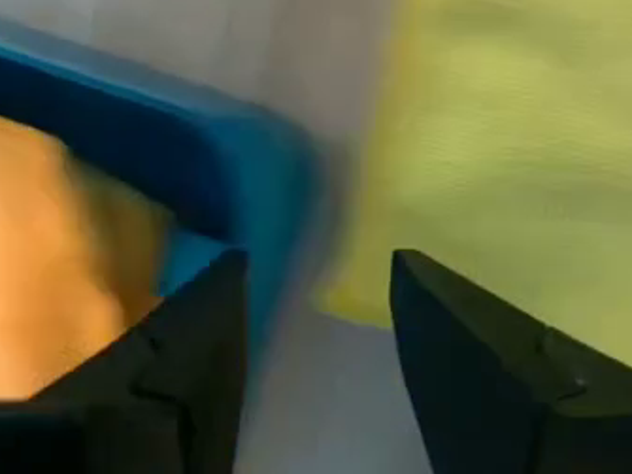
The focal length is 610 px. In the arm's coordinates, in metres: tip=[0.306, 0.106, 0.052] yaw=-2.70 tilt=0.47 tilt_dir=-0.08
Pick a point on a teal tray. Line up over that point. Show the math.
Teal tray: pixel (44, 93)
Spot straight below the gripper: (405, 218)
Offset right in the picture ≈ -0.105 m
Offset up in the picture ≈ 0.034 m
Picture right, in the arm's axes = (cos(yaw), sin(yaw)) = (cos(-2.70), sin(-2.70)) = (-0.904, -0.427)
Picture up, in the arm's axes = (-sin(yaw), cos(yaw)) = (0.427, -0.904)
Move = offset right × picture right + offset up × picture up = -0.105 × (-0.904, -0.427) + 0.034 × (0.427, -0.904) = (0.109, 0.014) m
Goal = tip + move = (0.306, 0.106) + (0.109, 0.014) = (0.415, 0.120) m
Distance to move = √(0.109² + 0.014²) = 0.110 m
Lined up before the move (within 0.02 m)? 0.110 ≥ 0.02, so no
